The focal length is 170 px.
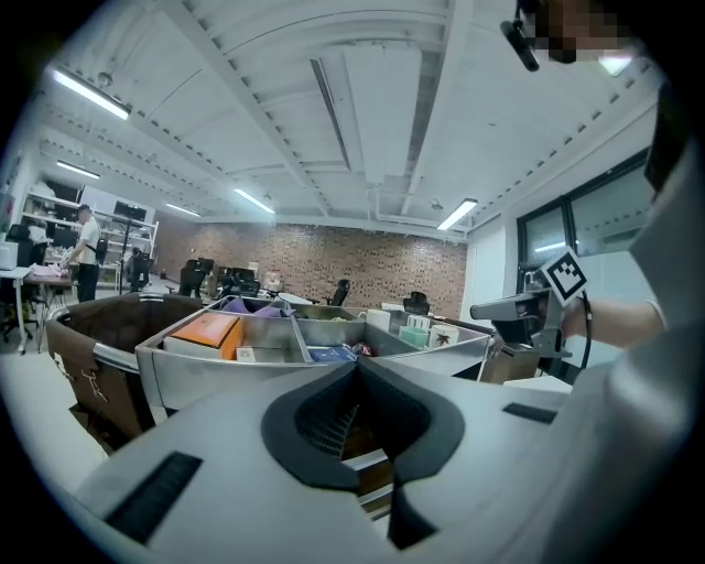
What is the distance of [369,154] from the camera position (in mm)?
1543

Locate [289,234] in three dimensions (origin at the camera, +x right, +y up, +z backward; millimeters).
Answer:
(-1577, 1138, -3807)

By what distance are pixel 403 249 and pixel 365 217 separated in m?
1.131

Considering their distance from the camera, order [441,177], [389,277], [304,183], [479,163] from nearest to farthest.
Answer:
[479,163]
[441,177]
[304,183]
[389,277]

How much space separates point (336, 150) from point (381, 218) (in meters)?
1.789

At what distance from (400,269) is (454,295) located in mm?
1403

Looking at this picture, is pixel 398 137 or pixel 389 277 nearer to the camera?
pixel 398 137

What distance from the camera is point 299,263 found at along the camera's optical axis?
3.764 metres

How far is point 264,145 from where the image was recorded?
1.780 meters

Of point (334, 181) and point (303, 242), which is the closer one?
point (334, 181)

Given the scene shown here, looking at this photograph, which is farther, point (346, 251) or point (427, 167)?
point (346, 251)

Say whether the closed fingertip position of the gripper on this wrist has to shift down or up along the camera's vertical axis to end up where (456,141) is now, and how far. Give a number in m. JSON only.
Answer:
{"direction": "up", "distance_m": 1.626}

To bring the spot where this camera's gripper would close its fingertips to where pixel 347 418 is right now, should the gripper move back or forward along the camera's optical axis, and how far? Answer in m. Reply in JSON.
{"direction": "back", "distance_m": 0.024}

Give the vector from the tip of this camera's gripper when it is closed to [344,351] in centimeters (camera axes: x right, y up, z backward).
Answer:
(-3.3, -12.4, -28.3)

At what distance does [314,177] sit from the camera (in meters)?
2.591

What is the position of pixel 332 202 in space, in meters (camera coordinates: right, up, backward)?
(-0.489, 1.752, -3.472)

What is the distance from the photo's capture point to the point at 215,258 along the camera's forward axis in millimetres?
3924

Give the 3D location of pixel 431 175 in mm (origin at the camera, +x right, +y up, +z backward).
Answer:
(1140, 1559, -2093)

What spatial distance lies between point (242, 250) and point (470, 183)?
5106 millimetres

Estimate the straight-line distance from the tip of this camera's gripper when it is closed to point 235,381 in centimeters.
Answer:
15.7

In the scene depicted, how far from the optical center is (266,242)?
3832 millimetres

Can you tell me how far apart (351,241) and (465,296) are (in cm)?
286.6

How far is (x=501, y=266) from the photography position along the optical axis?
7.291ft

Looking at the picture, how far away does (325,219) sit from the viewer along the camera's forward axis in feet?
12.232

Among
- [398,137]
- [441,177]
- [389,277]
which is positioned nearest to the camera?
[398,137]

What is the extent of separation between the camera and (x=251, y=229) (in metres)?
3.871

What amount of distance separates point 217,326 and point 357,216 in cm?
375.9
